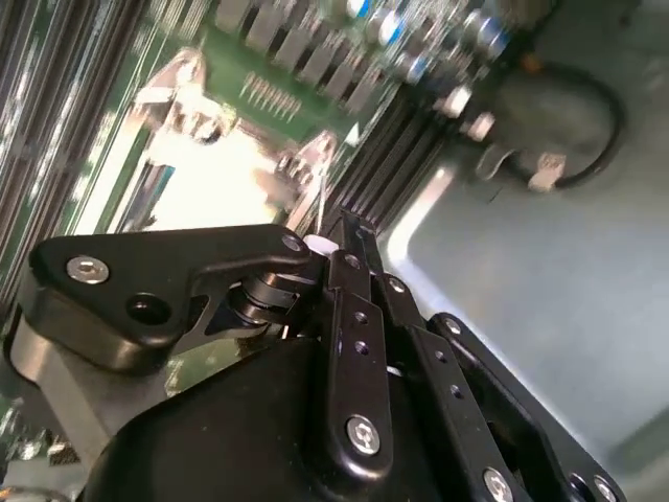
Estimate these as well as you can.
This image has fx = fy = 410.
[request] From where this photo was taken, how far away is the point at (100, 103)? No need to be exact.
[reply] 12 cm from the camera.
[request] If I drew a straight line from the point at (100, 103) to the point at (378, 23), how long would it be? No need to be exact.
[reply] Somewhere around 9 cm.
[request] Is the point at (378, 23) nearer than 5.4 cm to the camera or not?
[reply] no
